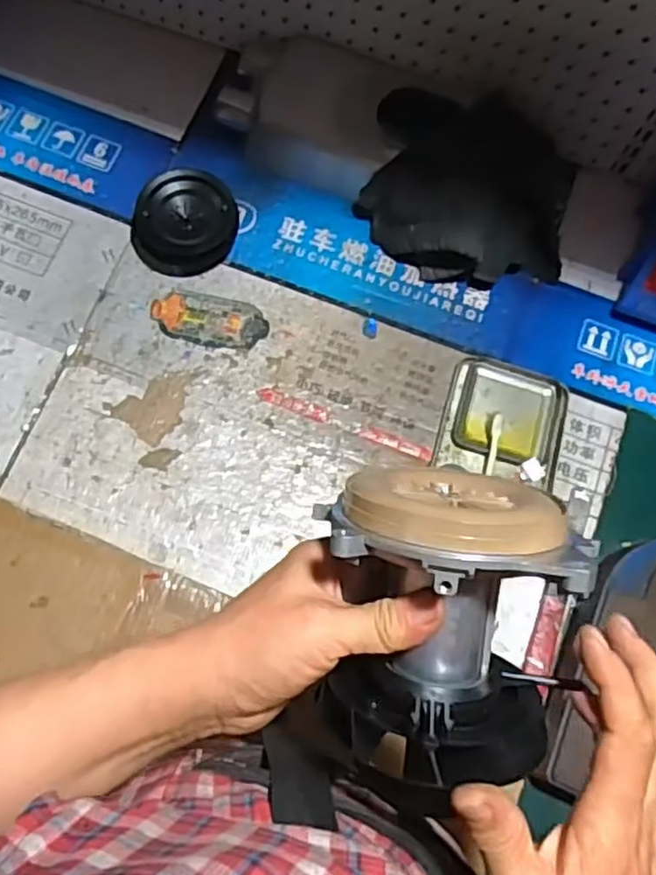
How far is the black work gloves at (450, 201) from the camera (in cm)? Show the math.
Edges: (359, 192), (571, 192)
Physical span ≈ 22.0 cm
Span in the image = 571 − 359 = 212 px
Focal length ≈ 690 px
Depth = focal length × physical span / span in the image = 690 × 22.0 / 212 = 71.6 cm
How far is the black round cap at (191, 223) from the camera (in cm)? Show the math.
Edges: (130, 223), (239, 223)
Physical span ≈ 11.9 cm
Span in the image = 239 − 130 = 109 px
Depth = focal length × physical span / span in the image = 690 × 11.9 / 109 = 75.3 cm
